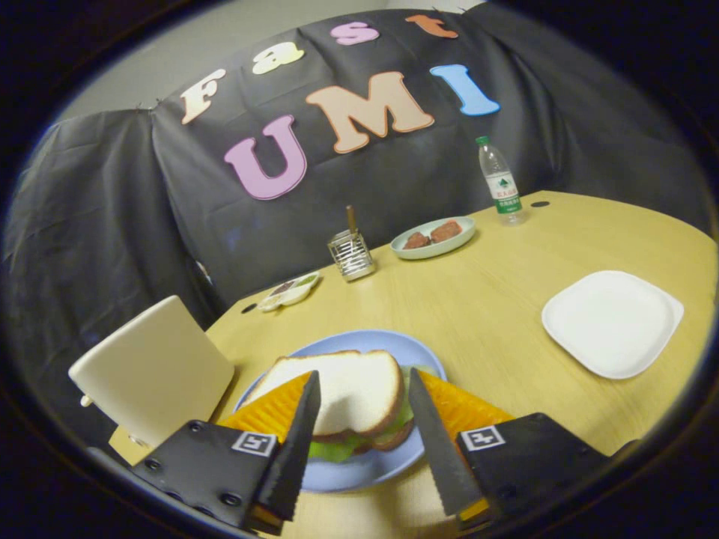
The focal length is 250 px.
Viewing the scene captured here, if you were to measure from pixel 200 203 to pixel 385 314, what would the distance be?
0.957 m

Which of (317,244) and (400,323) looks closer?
(400,323)

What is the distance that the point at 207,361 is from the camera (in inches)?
10.55

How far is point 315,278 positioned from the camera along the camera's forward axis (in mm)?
643

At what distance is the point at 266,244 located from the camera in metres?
0.894

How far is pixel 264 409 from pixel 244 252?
3.030 ft

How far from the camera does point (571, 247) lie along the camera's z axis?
0.284m

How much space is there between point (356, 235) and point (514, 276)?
0.352 metres

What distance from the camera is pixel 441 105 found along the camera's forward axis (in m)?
0.662

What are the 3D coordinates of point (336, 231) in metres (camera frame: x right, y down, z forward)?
(-0.082, -0.155, 0.866)

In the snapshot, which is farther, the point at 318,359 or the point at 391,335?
the point at 391,335

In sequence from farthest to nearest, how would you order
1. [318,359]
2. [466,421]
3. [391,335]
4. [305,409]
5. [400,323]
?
1. [400,323]
2. [391,335]
3. [318,359]
4. [305,409]
5. [466,421]

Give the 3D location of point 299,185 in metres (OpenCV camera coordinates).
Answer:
(-0.217, -0.348, 0.817)

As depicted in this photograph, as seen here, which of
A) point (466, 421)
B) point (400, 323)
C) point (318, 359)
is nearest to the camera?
point (466, 421)

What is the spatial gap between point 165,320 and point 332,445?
251 mm

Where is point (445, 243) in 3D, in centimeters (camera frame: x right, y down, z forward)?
(17.2, -6.1, 47.1)

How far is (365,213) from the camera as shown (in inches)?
32.96

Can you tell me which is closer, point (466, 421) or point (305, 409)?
point (466, 421)

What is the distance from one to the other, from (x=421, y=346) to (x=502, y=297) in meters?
0.147

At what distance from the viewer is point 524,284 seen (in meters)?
0.268

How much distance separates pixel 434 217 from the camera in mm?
822

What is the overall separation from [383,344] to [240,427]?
0.607 ft

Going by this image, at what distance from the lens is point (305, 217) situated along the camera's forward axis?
0.856 metres
